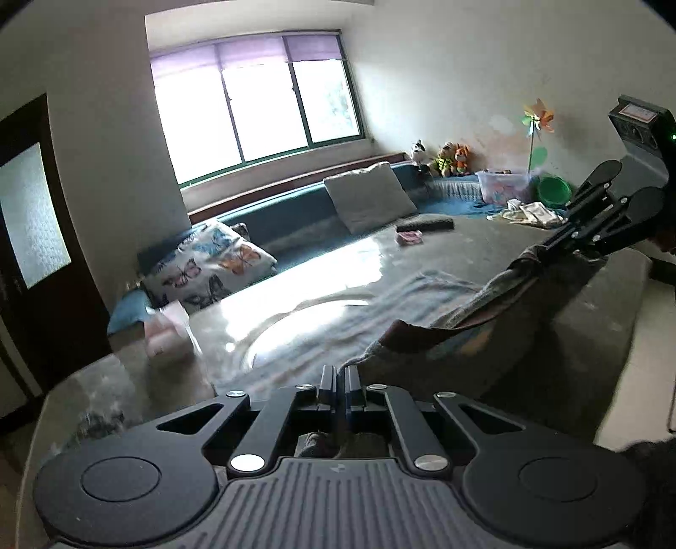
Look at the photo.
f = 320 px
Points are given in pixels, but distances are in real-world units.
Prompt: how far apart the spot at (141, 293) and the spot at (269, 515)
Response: About 1.74 m

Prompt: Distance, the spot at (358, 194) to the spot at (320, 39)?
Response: About 2.11 m

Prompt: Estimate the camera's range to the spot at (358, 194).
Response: About 2.21 m

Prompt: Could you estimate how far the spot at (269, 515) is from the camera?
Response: About 0.04 m

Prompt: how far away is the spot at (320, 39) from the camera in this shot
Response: About 2.57 m

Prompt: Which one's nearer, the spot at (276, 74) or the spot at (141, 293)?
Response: The spot at (141, 293)

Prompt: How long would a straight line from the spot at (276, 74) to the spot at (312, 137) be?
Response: About 0.80 m

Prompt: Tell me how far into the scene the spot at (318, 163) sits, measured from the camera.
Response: About 2.89 m

